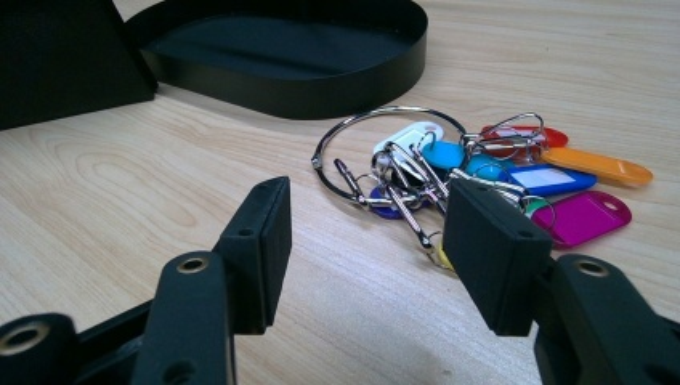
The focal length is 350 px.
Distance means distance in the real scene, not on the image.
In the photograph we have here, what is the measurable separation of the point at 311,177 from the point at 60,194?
15.5 centimetres

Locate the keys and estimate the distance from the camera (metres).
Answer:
(448, 164), 0.176 metres

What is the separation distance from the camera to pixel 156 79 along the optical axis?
0.300 m

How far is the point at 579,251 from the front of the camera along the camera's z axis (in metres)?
0.146

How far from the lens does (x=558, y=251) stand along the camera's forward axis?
5.76 inches

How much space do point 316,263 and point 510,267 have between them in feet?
0.316

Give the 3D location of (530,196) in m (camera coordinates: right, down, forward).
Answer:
(0.081, 0.002, 0.147)

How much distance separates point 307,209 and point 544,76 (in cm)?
19.2

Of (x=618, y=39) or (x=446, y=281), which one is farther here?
(x=618, y=39)

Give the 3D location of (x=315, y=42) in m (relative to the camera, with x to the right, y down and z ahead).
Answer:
(-0.022, -0.138, 0.319)

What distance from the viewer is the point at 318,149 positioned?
0.669 feet

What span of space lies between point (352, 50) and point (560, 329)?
0.911 feet

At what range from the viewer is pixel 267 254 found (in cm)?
7.3

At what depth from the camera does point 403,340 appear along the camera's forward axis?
0.420 ft

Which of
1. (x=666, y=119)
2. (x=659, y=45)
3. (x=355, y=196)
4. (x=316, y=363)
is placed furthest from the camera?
(x=659, y=45)

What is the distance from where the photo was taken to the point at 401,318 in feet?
0.440

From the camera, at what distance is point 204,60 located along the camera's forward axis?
0.318m
